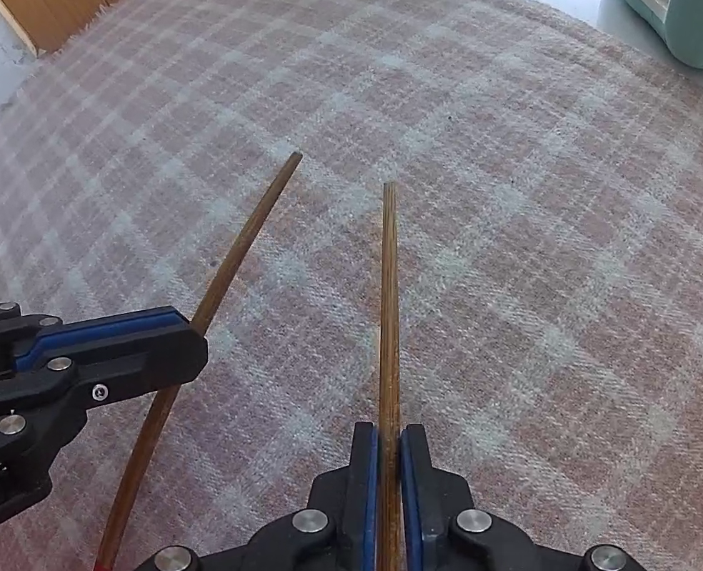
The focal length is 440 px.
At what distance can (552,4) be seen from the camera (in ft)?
0.72

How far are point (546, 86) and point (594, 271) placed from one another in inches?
4.07

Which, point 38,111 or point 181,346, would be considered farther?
point 38,111

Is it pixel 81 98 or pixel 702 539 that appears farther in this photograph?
pixel 81 98

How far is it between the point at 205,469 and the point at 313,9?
0.27m

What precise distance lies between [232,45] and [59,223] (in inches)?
6.15

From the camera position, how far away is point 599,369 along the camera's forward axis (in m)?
0.13

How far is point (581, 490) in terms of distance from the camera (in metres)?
0.12

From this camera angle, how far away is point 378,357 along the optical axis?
151mm

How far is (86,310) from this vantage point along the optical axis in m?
0.19

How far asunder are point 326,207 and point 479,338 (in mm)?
82

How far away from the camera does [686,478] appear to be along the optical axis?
0.11 meters

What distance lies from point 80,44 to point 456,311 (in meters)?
0.45

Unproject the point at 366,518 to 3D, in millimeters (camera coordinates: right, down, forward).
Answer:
(3, 46, 78)

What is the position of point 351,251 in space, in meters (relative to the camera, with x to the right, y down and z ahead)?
(0.000, -0.013, 0.170)

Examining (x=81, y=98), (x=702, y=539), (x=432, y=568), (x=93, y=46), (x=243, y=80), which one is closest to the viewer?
(x=432, y=568)

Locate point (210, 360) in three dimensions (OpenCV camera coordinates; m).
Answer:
(-0.056, 0.029, 0.165)

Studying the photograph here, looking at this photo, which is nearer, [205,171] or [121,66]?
[205,171]

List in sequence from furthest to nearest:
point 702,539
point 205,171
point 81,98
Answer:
point 81,98 → point 205,171 → point 702,539

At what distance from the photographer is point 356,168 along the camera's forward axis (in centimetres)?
18.6

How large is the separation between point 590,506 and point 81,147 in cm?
34.0

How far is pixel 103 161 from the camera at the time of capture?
0.770 ft

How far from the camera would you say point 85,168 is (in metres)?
0.24
